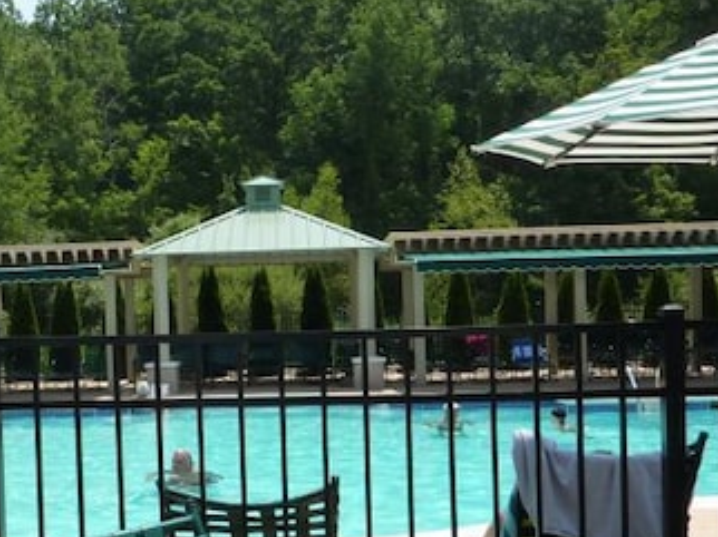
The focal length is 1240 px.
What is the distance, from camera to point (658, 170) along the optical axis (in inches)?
1670

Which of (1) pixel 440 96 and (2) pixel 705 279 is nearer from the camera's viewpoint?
(2) pixel 705 279

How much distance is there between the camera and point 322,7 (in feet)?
180

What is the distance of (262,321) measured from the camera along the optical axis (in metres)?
27.9

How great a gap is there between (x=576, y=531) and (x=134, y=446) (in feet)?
47.5

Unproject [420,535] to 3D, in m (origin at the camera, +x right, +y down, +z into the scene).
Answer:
(0.48, 2.09, 9.68)

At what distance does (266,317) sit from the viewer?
91.3 ft

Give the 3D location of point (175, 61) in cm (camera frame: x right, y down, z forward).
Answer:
(-767, -862, 5185)

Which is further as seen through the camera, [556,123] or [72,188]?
[72,188]

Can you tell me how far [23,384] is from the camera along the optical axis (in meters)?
25.5

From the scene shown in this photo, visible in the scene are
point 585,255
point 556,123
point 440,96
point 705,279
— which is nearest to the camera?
point 556,123

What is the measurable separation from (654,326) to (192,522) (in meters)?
1.73

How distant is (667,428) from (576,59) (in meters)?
48.1

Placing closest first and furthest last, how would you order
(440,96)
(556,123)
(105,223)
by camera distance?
(556,123)
(105,223)
(440,96)

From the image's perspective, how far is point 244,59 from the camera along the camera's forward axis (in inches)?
2004

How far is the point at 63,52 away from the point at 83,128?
899 cm

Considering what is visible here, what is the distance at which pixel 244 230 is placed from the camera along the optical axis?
23.7 meters

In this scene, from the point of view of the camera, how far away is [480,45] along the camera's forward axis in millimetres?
53723

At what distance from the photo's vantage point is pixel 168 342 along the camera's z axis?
3827mm

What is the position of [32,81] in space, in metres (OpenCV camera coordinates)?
(-12.41, -7.14, 46.81)

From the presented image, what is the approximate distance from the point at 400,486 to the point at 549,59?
39.5m

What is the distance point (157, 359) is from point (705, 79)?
2.22 metres

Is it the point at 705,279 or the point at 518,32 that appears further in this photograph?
the point at 518,32
